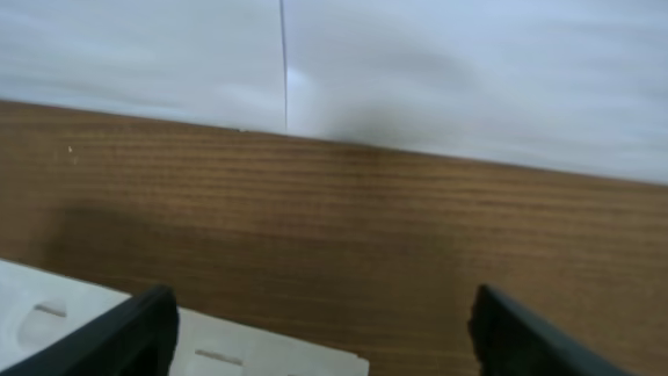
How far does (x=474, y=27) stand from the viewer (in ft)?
0.657

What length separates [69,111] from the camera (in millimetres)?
284

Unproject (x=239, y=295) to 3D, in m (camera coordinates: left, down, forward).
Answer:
(0.055, 0.062, 0.217)

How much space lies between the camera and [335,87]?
245 millimetres

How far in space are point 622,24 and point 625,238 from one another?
144 millimetres

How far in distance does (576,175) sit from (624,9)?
0.440 ft

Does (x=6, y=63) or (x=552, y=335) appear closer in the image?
(x=552, y=335)

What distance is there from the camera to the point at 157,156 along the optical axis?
26.7cm

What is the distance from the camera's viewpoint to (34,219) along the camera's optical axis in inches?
9.17

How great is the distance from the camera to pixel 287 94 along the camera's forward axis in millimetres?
255

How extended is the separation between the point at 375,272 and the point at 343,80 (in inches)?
4.76

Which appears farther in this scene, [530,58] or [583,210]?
[583,210]

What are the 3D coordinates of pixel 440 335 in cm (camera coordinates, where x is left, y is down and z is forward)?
(-6.0, 8.4, 21.4)

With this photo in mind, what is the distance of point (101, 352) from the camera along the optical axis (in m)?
0.065

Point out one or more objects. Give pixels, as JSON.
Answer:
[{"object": "rack", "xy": [244, 362]}]

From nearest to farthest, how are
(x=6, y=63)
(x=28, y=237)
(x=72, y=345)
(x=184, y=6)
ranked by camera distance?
(x=72, y=345) → (x=184, y=6) → (x=28, y=237) → (x=6, y=63)

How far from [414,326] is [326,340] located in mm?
51

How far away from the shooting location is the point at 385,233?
9.75 inches
